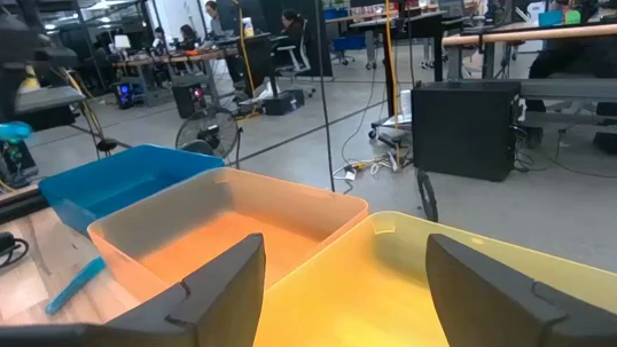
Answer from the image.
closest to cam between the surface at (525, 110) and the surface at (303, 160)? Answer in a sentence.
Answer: I'd say the surface at (525, 110).
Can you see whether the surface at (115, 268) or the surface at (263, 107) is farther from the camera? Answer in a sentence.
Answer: The surface at (263, 107) lies farther out.
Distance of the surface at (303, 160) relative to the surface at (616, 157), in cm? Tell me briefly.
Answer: Somewhere around 224 cm.
